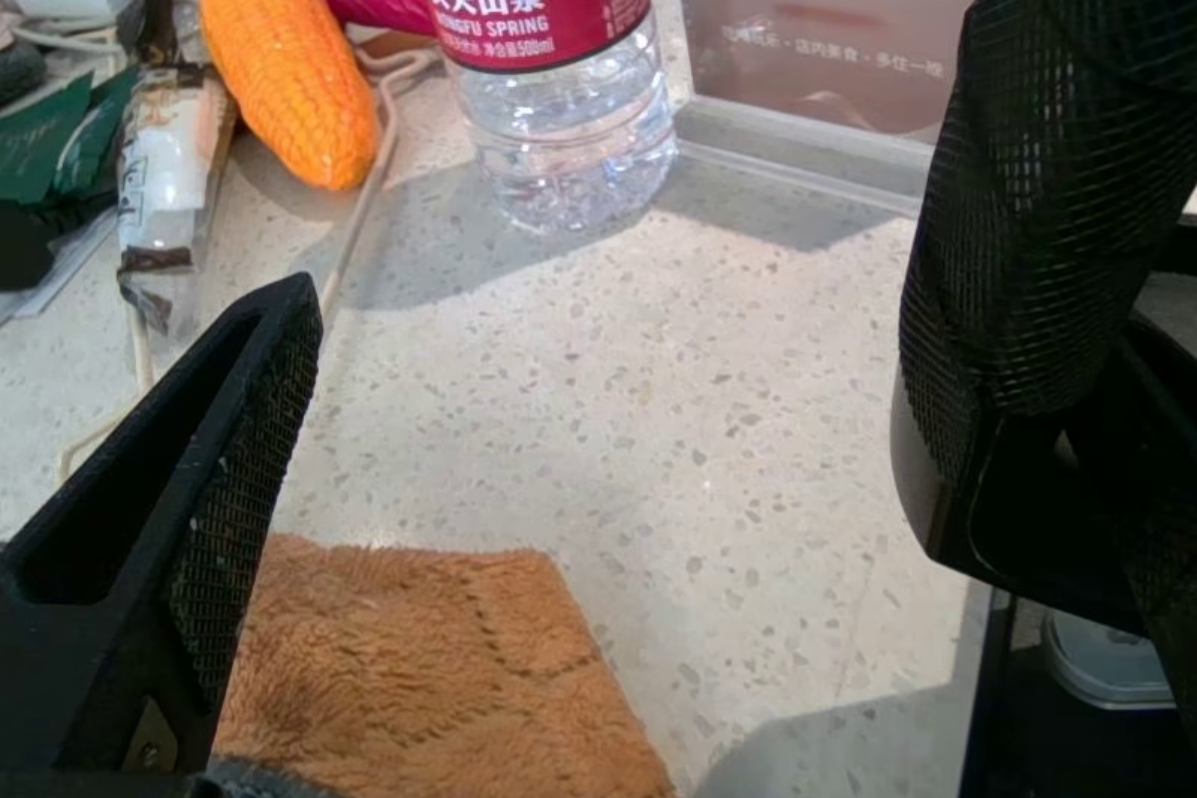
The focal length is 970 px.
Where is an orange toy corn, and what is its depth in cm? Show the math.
Location: (277, 44)
Edge pixels: (237, 100), (348, 41)
Apparent span = sqrt((348 - 237)^2 + (100 - 41)^2) = 126 px
Actual span: about 4.5 cm
Distance = focal length * actual span / apparent span = 970 * 4.5 / 126 = 34.6 cm
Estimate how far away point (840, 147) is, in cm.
30.1
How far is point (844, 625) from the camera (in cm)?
20.2
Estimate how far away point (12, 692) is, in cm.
7.1
